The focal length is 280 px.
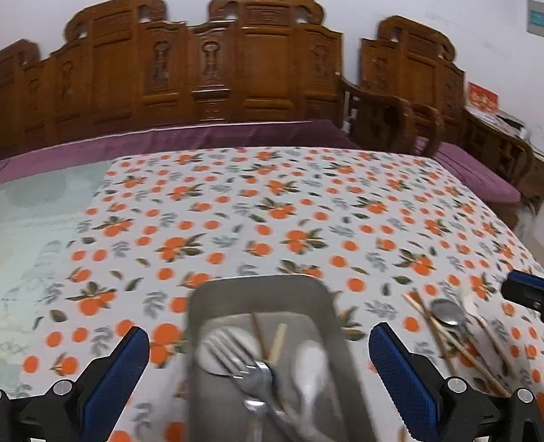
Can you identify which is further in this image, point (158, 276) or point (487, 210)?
point (487, 210)

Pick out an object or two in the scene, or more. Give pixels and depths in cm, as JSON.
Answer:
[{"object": "metal spoon", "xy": [448, 310], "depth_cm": 27.5}, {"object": "metal tray", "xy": [210, 303], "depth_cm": 24.1}, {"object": "carved wooden bench", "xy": [192, 71], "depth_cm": 106.8}, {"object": "white spoon", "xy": [310, 372], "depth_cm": 20.4}, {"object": "tablecloth", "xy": [282, 212], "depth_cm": 42.0}]

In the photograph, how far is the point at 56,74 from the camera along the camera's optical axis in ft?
3.011

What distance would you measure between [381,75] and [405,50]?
221 millimetres

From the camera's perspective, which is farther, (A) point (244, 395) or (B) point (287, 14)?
(B) point (287, 14)

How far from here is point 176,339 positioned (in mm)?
238

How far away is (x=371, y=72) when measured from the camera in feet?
3.887

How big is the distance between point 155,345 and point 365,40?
1456 mm

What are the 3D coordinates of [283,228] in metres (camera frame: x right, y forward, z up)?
(0.016, 0.389, -0.010)

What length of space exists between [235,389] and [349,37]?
1.452 m

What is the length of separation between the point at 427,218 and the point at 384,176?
15.3cm

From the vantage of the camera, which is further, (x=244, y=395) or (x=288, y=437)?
(x=244, y=395)

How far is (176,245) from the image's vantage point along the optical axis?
0.345 m

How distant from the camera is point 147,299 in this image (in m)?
0.272

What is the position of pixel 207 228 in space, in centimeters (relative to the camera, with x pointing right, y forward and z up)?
(-8.9, 37.8, -0.9)

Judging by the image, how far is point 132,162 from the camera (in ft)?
1.799

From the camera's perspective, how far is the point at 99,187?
45.8 cm

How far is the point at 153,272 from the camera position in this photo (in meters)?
0.303
